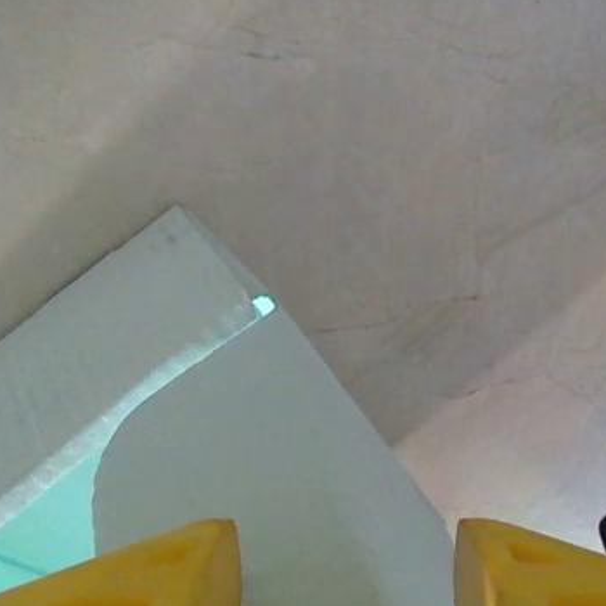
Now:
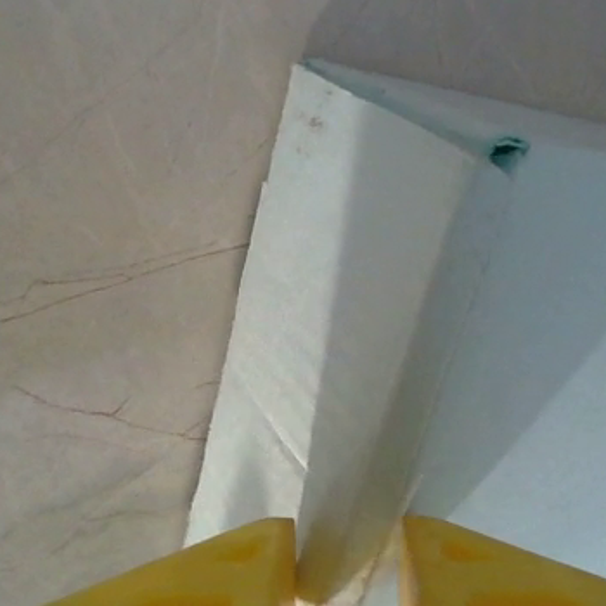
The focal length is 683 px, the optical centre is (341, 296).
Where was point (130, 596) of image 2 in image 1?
on the gripper
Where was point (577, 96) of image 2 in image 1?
[413, 278]
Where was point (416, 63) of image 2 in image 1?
[315, 261]
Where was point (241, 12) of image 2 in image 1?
[223, 239]
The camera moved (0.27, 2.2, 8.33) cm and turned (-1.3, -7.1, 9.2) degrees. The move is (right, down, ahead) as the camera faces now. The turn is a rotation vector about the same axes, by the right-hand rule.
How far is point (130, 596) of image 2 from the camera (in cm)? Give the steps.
In image 1: it moves with the camera, so can't triangulate
Depth by eye ≈ 6.9 cm
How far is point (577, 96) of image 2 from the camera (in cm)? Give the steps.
In image 1: (413, 278)
Lens distortion: small
Corrected for the turn = (413, 278) rotated by (1.3, 7.1, -9.2) degrees = (495, 244)
Shift in y = 244 - 96 = 148 px
Pixels from centre = 244 - 296 = -52 px
Depth = (focal length × move down - pixels from centre × move ahead) / shift = (683 × 2.2 - (-52) × 8.33) / 148 = (1502.6 - (-433.16)) / 148 = 1935.76 / 148 = 13.1 cm
